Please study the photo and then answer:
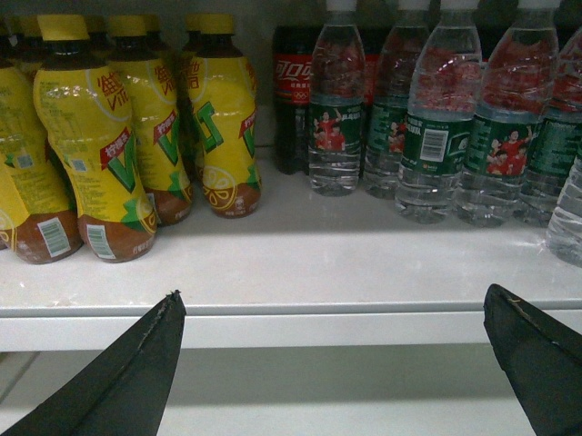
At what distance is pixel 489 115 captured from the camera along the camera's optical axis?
34.8cm

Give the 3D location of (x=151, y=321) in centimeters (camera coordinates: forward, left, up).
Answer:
(8.4, 3.4, -2.1)

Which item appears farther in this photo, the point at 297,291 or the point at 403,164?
the point at 403,164

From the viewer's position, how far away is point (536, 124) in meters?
0.34

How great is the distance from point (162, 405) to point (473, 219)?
0.39 m

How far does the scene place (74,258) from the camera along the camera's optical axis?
1.147ft

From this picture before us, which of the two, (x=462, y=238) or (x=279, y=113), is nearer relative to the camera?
(x=462, y=238)

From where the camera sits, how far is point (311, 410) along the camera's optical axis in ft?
1.60

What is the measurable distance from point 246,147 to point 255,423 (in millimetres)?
352

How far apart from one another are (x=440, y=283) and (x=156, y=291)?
248mm

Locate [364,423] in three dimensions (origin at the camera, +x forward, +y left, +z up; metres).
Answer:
(0.471, -0.085, -0.254)

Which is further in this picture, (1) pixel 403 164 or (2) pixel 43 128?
(1) pixel 403 164

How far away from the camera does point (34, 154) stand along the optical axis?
0.30 metres

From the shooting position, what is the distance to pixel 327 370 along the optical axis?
0.54m

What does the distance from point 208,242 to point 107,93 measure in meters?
0.16

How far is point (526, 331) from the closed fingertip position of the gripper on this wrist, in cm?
4.7

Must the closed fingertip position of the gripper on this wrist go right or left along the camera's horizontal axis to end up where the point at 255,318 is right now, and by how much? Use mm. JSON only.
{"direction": "left", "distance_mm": 43}

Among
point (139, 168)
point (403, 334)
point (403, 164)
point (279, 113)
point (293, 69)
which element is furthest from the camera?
point (279, 113)

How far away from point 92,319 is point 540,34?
44.7cm

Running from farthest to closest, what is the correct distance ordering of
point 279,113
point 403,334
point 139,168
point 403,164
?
point 279,113
point 403,164
point 139,168
point 403,334

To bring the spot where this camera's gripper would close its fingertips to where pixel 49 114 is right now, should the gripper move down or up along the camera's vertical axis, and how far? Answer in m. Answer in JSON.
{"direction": "up", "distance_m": 0.108}

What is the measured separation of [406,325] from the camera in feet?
0.98

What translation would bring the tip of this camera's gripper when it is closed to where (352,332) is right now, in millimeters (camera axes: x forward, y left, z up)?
(201, -35, -64)

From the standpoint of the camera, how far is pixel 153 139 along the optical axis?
35.0 centimetres

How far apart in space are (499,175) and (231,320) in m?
0.30

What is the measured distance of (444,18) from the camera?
1.075ft

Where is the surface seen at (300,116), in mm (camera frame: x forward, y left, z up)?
(469, -2, 145)
